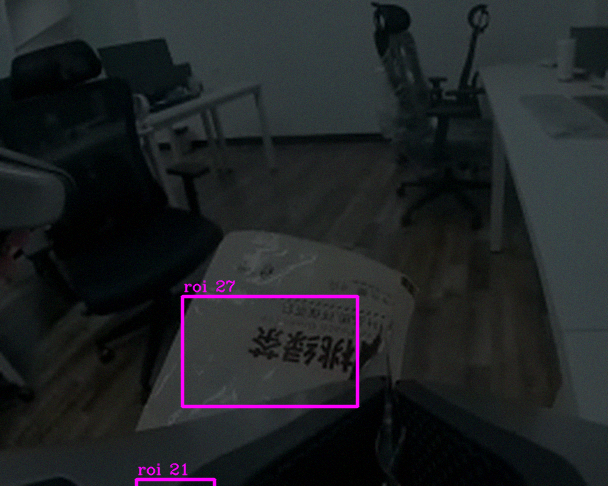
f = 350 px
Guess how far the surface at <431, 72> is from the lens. approx. 2.58 m
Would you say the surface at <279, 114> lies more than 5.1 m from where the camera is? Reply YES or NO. NO
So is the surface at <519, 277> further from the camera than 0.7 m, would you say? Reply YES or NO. YES
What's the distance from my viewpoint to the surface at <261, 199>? approx. 2.53 m
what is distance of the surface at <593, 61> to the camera approx. 1.13 m
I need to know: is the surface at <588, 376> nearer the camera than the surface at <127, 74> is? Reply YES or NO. YES
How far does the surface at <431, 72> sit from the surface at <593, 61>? approx. 1.58 m
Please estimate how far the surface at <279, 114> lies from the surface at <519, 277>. approx. 2.84 m
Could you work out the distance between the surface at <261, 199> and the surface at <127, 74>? approx. 1.20 m
